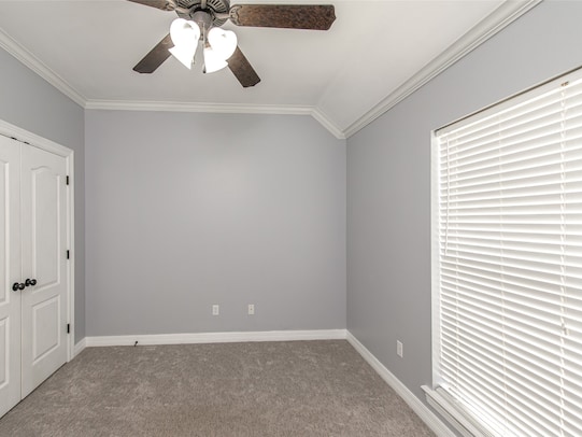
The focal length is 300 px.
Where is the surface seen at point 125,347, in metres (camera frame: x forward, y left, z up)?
(3.14, 1.82, -1.41)

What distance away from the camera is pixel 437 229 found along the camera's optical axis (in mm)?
2064

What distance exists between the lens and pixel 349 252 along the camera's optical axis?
3531mm

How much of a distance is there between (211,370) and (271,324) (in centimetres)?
93

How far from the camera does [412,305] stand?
230 cm

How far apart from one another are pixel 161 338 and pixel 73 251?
132cm

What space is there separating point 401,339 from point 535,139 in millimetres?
1690

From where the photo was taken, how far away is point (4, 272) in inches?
78.9

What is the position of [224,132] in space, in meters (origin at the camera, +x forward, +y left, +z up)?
(3.37, 0.78, 0.99)

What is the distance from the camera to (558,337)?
4.25 feet

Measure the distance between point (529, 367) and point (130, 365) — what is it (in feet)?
10.00

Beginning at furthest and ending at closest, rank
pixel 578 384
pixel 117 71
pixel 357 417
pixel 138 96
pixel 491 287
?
1. pixel 138 96
2. pixel 117 71
3. pixel 357 417
4. pixel 491 287
5. pixel 578 384

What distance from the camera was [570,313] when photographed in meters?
1.26

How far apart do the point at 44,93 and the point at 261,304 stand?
293 centimetres

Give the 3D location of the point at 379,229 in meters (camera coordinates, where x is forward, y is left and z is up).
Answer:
(2.83, -0.82, -0.11)

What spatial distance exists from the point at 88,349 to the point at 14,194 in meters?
1.87

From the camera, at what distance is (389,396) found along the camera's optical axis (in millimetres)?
2405

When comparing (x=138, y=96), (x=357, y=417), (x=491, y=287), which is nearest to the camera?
(x=491, y=287)

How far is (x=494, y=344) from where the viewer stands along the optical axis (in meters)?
1.61

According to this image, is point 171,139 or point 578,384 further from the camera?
point 171,139

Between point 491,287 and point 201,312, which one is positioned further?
point 201,312

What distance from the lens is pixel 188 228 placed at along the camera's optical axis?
10.9 feet

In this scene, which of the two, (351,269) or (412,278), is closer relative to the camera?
(412,278)
